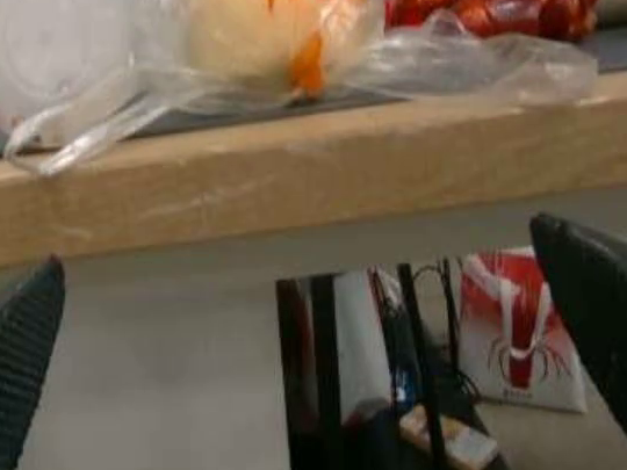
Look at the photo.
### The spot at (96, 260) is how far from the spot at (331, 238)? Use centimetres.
7.2 centimetres

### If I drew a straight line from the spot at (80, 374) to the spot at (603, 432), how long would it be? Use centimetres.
115.4 centimetres

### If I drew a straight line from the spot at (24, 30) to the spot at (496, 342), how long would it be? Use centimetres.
139.7 centimetres

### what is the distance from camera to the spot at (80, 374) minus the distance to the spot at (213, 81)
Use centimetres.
69.4 centimetres

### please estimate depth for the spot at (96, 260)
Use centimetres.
16.8 centimetres

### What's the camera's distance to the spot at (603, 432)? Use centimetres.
137.6 centimetres

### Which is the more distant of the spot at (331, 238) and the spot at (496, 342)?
the spot at (496, 342)

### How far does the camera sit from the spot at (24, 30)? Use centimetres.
17.0 centimetres

